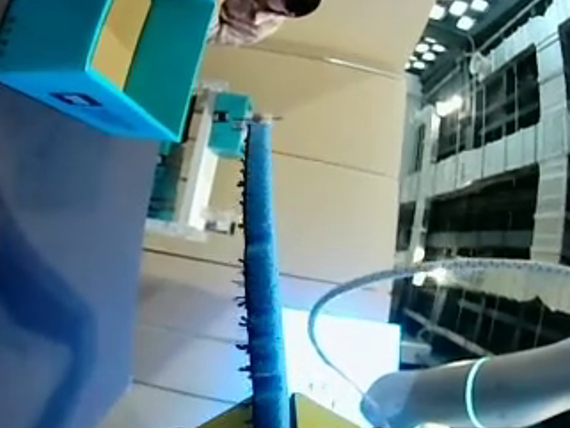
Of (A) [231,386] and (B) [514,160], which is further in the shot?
(B) [514,160]

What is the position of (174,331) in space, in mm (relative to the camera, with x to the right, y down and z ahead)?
(-658, 689, 2092)

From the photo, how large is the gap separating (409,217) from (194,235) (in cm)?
539.3

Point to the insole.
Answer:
[263, 331]

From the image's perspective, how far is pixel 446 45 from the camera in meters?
5.78

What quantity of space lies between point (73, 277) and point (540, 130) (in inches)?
210.33

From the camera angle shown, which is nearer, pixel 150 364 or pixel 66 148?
pixel 66 148

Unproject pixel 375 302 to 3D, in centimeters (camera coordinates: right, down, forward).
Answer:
(55.8, 53.8, 221.5)

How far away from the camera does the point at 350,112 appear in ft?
8.31

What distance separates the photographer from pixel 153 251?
219.6 centimetres

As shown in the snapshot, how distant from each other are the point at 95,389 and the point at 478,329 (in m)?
5.46

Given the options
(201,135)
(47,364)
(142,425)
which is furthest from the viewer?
(142,425)

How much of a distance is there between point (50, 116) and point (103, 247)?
342mm

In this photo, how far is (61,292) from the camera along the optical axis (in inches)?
21.29

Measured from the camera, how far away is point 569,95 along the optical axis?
3.64m

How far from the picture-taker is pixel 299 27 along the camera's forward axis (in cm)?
239.4

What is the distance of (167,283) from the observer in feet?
7.09

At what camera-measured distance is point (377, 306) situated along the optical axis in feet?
7.24
